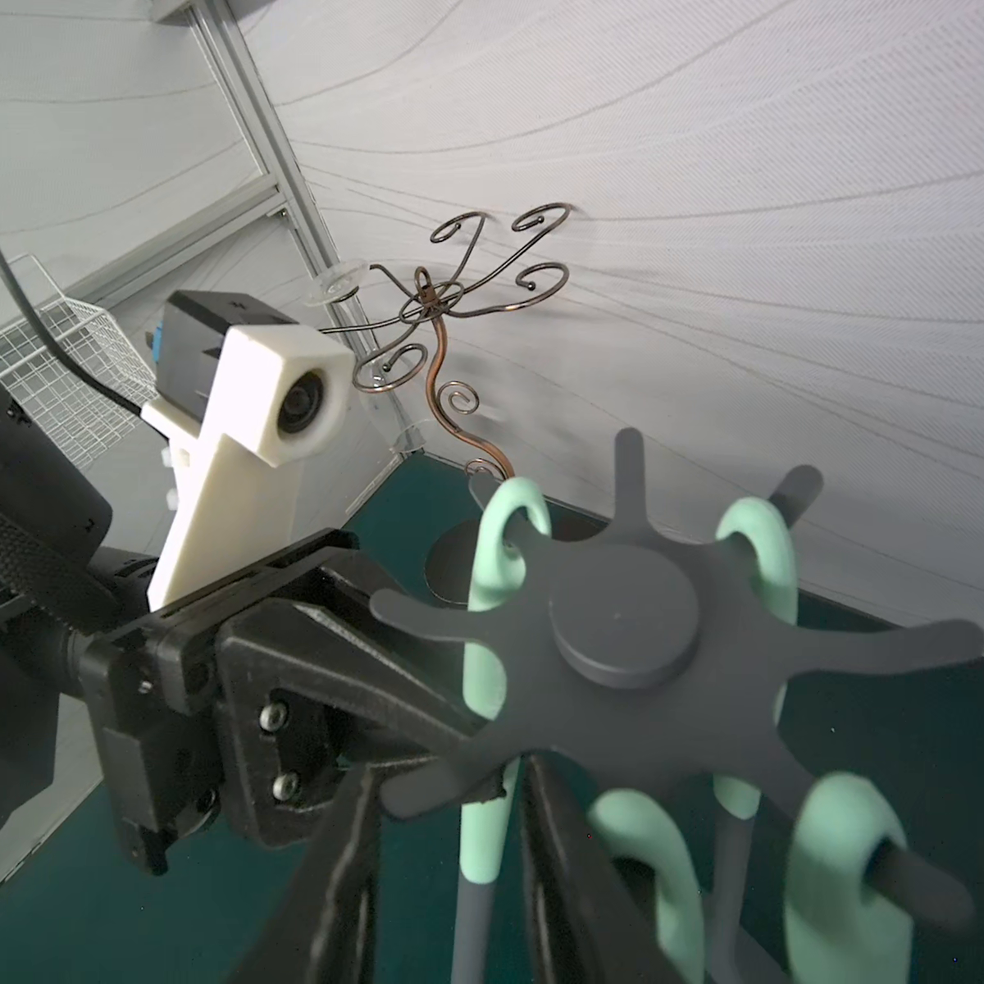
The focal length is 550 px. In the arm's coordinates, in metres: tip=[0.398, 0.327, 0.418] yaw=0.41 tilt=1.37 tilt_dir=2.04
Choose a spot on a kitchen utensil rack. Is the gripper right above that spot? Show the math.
Kitchen utensil rack: at (624, 626)
Spot straight below the gripper: below the image
Error right in the image ≈ 0.037 m
Error up in the image ≈ 0.027 m
Image right, in the arm's axes = (cos(yaw), sin(yaw)) = (cos(0.41), sin(0.41)) = (0.917, 0.399)
Image up, in the arm's axes = (-sin(yaw), cos(yaw)) = (-0.399, 0.917)
Move = error right * image right + error up * image up = 0.037 * (0.917, 0.399) + 0.027 * (-0.399, 0.917) = (0.023, 0.040) m
Target = tip + move = (0.398, 0.327) + (0.023, 0.040) = (0.421, 0.367) m
Distance to move = sqrt(0.023^2 + 0.040^2) = 0.046 m
Lined up (within 0.02 m)? 0.046 >= 0.02, so no
